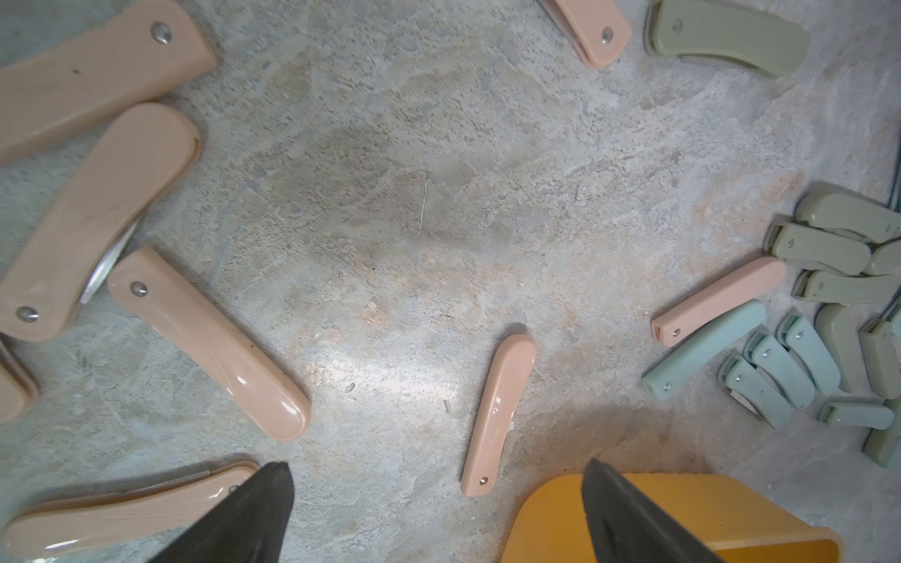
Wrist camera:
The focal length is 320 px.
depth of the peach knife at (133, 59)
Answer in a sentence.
The peach knife at (133, 59) appears at a camera distance of 10.2 cm.

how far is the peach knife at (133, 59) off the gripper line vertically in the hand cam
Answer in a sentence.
From the hand camera's perspective, the peach knife at (133, 59) is offset from the gripper centerline by 10.6 cm up.

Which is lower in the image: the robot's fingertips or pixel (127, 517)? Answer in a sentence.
In the image, pixel (127, 517) appears lower than the robot's fingertips.

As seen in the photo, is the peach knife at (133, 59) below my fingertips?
No.

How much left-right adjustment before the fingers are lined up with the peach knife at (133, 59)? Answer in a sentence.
The lateral move that lines the hand up with the peach knife at (133, 59) is 9.9 cm left.

